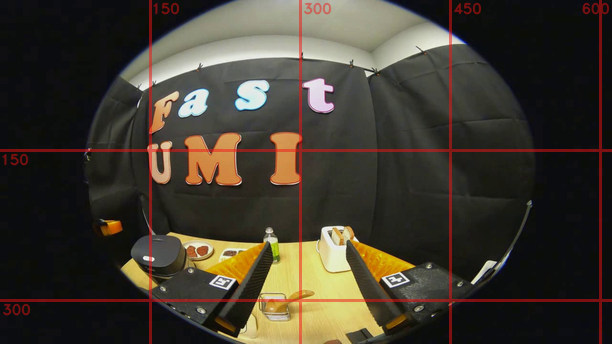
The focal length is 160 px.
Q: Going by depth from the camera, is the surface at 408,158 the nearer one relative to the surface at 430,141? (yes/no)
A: No
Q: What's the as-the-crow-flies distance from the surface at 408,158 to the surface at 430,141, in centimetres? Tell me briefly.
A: 17.0 cm or so.
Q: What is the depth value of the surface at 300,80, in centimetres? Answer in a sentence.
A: It's 77.9 cm away.
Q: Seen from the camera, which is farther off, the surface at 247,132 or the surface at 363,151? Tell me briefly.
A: Farther: the surface at 363,151
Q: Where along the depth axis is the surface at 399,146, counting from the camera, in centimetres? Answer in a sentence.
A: The camera is 74.0 cm from the surface at 399,146.
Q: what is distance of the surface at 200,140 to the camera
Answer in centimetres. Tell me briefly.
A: Close to 69.0 cm.
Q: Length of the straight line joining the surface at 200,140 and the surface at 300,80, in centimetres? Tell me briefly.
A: approx 72.1 cm
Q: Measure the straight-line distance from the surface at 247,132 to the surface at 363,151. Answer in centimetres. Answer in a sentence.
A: I get 67.7 cm.
